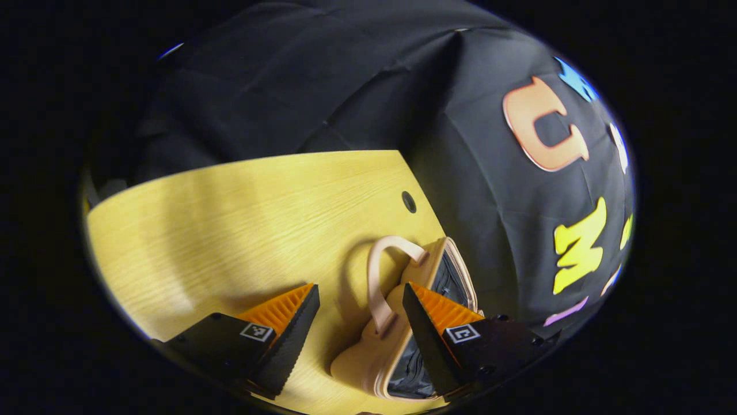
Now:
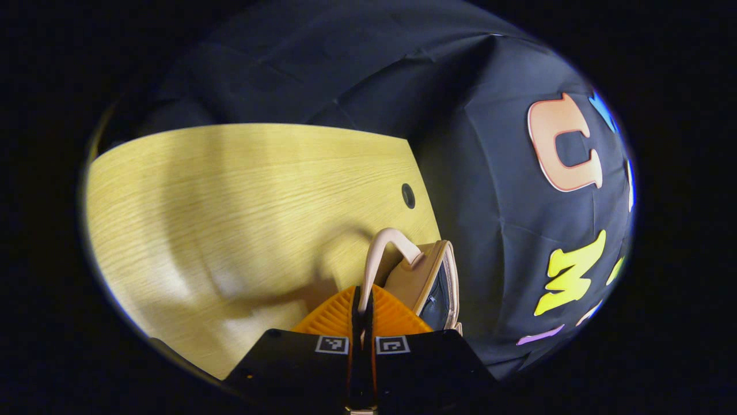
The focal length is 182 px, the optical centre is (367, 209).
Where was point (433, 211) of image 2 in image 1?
[434, 212]
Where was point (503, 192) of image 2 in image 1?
[495, 183]
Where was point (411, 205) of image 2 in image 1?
[413, 210]
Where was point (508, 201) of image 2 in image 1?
[501, 190]
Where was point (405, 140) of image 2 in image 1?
[396, 151]
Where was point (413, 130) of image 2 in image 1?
[402, 140]
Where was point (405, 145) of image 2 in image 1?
[397, 155]
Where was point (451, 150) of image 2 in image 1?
[440, 153]
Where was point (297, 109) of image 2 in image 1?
[290, 133]
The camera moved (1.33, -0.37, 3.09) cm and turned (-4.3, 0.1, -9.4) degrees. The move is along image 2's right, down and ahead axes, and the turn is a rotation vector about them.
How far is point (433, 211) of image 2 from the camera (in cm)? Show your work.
In image 1: (434, 212)
Lens distortion: small
Corrected for the turn = (434, 212) rotated by (4.3, -0.1, 9.4) degrees = (433, 209)
Parallax in y = 209 - 211 = -2 px, too small to triangulate
Estimated depth ≈ 45.7 cm
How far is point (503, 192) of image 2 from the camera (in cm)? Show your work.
In image 1: (495, 183)
Lens distortion: too large to triangulate
Estimated depth ≈ 34.5 cm
